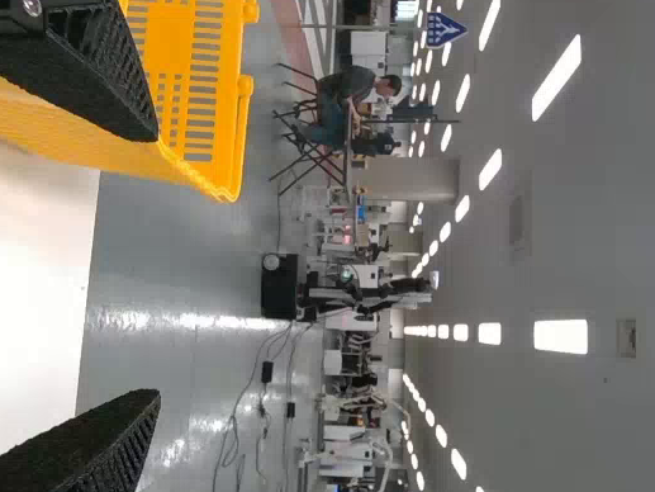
nearer item, the spot at pixel (197, 478) vs the spot at pixel (598, 6): the spot at pixel (197, 478)
sensor-to-spot at pixel (435, 173) distance: 7.86 meters
point-to-point distance the spot at pixel (351, 387)–the spot at pixel (120, 265): 7.28 meters
